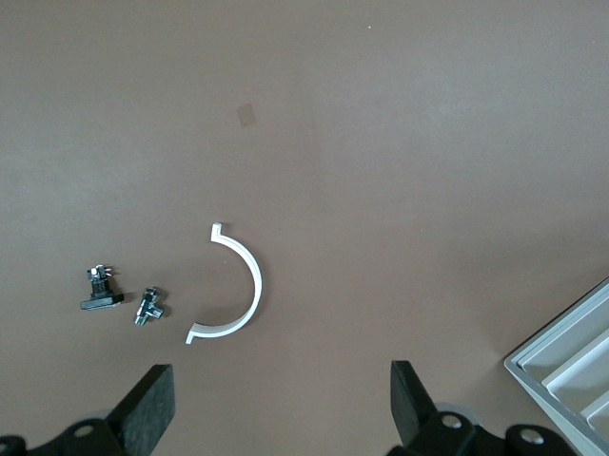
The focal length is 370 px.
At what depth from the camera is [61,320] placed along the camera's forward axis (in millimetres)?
587

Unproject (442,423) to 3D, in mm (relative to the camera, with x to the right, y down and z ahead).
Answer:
(38, 54, 103)

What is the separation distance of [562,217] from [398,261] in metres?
0.261

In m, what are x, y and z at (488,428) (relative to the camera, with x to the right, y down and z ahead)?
(0.305, 0.332, 0.615)

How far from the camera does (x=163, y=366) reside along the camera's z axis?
0.477 ft

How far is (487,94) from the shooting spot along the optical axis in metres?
0.534

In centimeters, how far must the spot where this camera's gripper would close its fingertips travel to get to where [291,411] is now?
50.6

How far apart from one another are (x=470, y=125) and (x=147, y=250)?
52.4 centimetres

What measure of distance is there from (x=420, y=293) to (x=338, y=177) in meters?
0.223

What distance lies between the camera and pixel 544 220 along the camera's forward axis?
1.844 feet

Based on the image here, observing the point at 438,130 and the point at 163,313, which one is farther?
the point at 163,313

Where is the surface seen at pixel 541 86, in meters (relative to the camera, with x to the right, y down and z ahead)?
(0.342, -0.212, 0.533)

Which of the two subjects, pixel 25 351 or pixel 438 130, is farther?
pixel 25 351

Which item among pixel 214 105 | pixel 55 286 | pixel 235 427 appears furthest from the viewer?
pixel 235 427

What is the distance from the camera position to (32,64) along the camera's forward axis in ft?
1.730

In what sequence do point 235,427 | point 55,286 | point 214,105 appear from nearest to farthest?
point 214,105 → point 55,286 → point 235,427

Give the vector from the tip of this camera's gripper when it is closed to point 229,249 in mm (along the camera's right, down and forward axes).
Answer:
(-109, -36, 405)

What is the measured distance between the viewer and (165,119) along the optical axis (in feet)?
1.770

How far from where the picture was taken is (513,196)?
556 mm

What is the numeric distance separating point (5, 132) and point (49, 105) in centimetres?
7.8

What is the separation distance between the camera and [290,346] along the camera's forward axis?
1.948 ft

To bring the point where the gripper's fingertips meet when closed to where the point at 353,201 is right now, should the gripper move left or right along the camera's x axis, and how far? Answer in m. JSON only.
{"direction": "right", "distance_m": 0.080}

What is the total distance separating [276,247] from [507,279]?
0.366m

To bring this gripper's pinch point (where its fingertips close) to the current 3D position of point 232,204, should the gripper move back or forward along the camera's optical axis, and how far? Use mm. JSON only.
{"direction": "forward", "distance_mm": 395}

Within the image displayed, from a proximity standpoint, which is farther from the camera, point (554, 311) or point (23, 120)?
point (554, 311)

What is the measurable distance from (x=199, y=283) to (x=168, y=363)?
5.76 inches

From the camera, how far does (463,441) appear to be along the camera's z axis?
0.313ft
